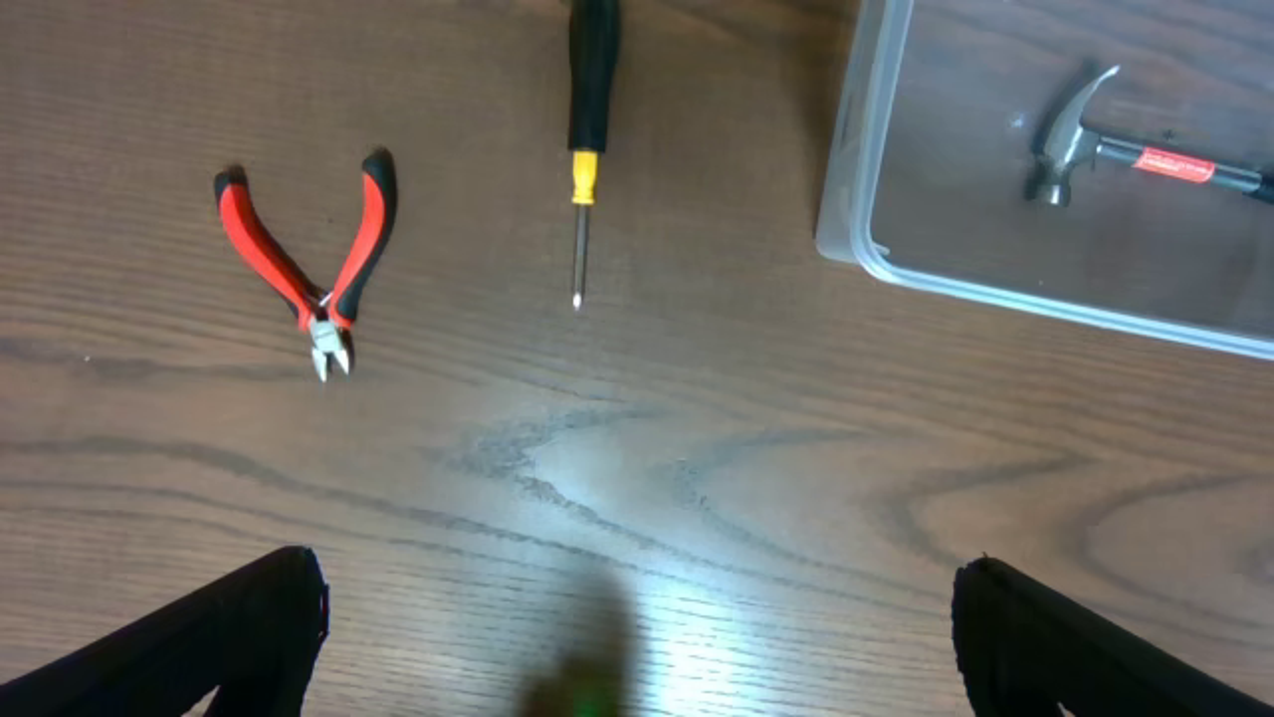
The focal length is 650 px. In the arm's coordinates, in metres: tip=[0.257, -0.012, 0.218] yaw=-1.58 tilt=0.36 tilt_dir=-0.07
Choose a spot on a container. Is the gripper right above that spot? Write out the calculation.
Container: at (1143, 261)
Spot straight below the gripper: (631, 381)
Error right in the picture ≈ 0.254 m
Error up in the picture ≈ 0.060 m
Picture right, in the arm's axes = (cos(yaw), sin(yaw)) = (cos(-1.58), sin(-1.58)) = (-0.009, -1.000)
Picture up, in the arm's axes = (-sin(yaw), cos(yaw)) = (1.000, -0.009)
Move = error right * picture right + error up * picture up = 0.254 * (-0.009, -1.000) + 0.060 * (1.000, -0.009) = (0.058, -0.255) m
Goal = tip + move = (0.257, -0.012) + (0.058, -0.255) = (0.315, -0.267) m
Length of the move = sqrt(0.058^2 + (-0.255)^2) = 0.262 m
Lined up (within 0.02 m)? 0.262 >= 0.02, so no
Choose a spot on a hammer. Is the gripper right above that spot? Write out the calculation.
Hammer: at (1077, 142)
Spot straight below the gripper: (631, 381)
Error right in the picture ≈ 0.216 m
Error up in the picture ≈ 0.118 m
Picture right, in the arm's axes = (cos(yaw), sin(yaw)) = (cos(-1.58), sin(-1.58)) = (-0.009, -1.000)
Picture up, in the arm's axes = (-sin(yaw), cos(yaw)) = (1.000, -0.009)
Move = error right * picture right + error up * picture up = 0.216 * (-0.009, -1.000) + 0.118 * (1.000, -0.009) = (0.116, -0.217) m
Goal = tip + move = (0.257, -0.012) + (0.116, -0.217) = (0.373, -0.229) m
Length of the move = sqrt(0.116^2 + (-0.217)^2) = 0.246 m
Lined up (within 0.02 m)? 0.246 >= 0.02, so no
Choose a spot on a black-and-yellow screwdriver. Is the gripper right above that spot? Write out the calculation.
Black-and-yellow screwdriver: at (582, 146)
Spot straight below the gripper: (631, 381)
Error right in the picture ≈ -0.023 m
Error up in the picture ≈ 0.111 m
Picture right, in the arm's axes = (cos(yaw), sin(yaw)) = (cos(-1.58), sin(-1.58)) = (-0.009, -1.000)
Picture up, in the arm's axes = (-sin(yaw), cos(yaw)) = (1.000, -0.009)
Move = error right * picture right + error up * picture up = -0.023 * (-0.009, -1.000) + 0.111 * (1.000, -0.009) = (0.111, 0.022) m
Goal = tip + move = (0.257, -0.012) + (0.111, 0.022) = (0.368, 0.010) m
Length of the move = sqrt(0.111^2 + 0.022^2) = 0.113 m
Lined up (within 0.02 m)? 0.113 >= 0.02, so no
